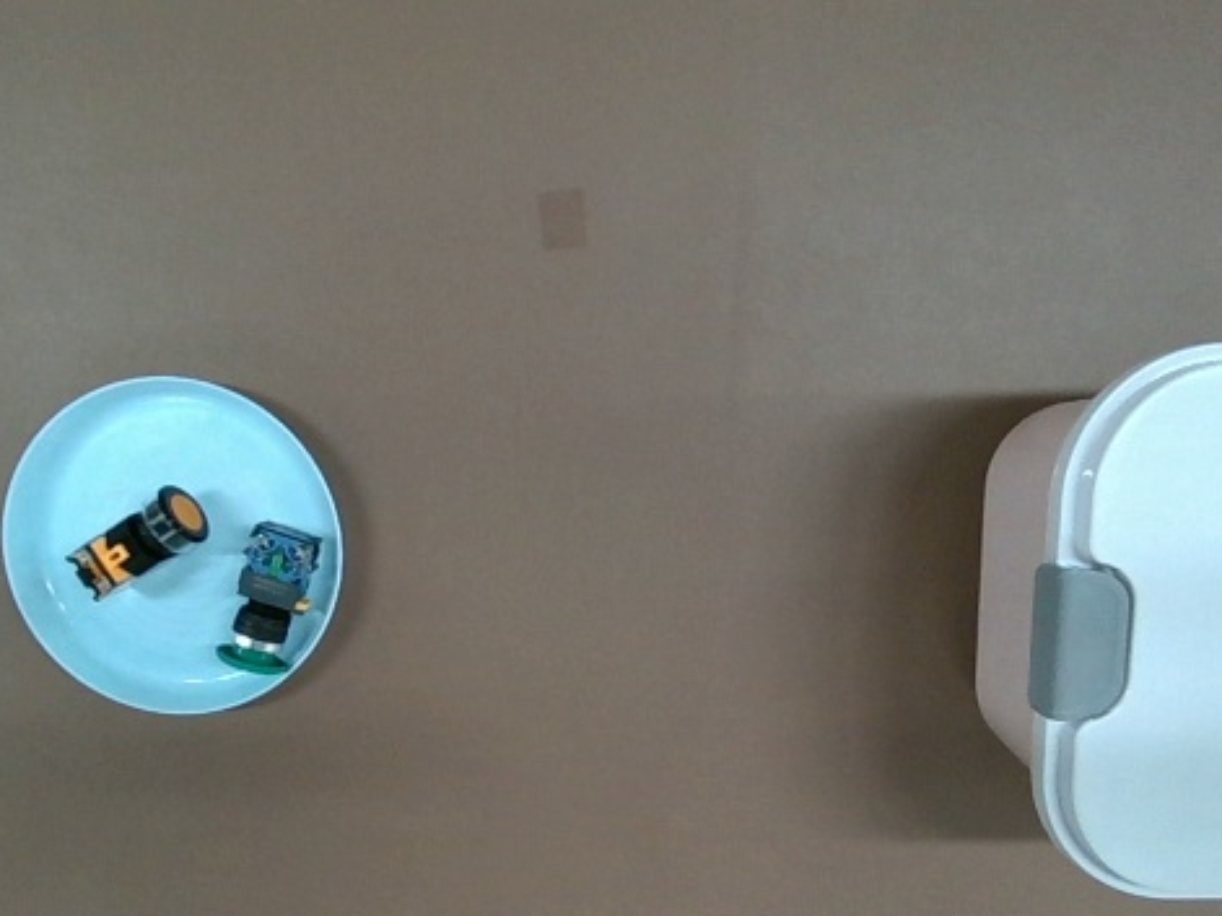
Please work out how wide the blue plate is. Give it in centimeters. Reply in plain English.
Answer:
Around 18.4 centimetres across.
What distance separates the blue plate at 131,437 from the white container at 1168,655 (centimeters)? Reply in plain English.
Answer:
Looks like 51.6 centimetres.
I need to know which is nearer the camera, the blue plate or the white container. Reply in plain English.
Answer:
The white container sits closer.
